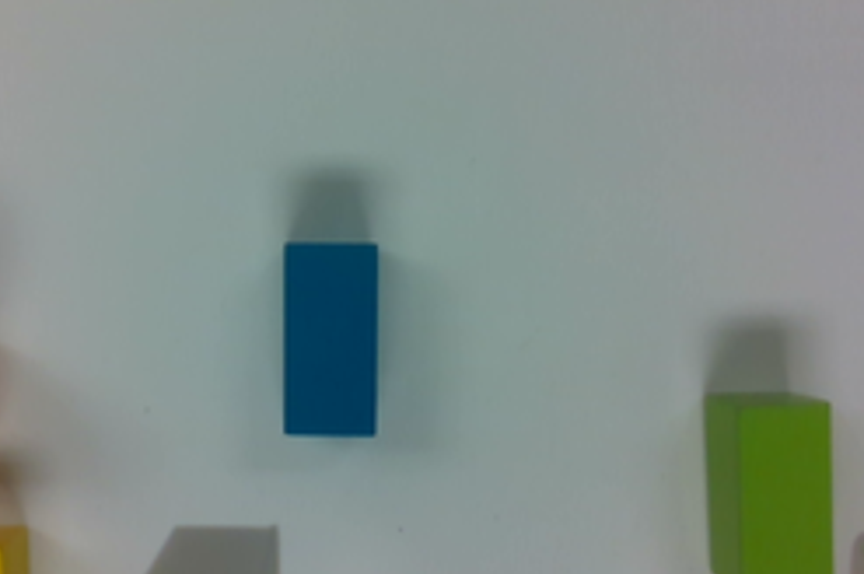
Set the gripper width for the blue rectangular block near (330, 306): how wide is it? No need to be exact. The blue rectangular block near (330, 306): about 3 centimeters.
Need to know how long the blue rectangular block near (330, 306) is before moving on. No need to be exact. 6 centimeters, roughly.
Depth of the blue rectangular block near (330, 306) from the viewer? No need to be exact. 33 centimeters or so.
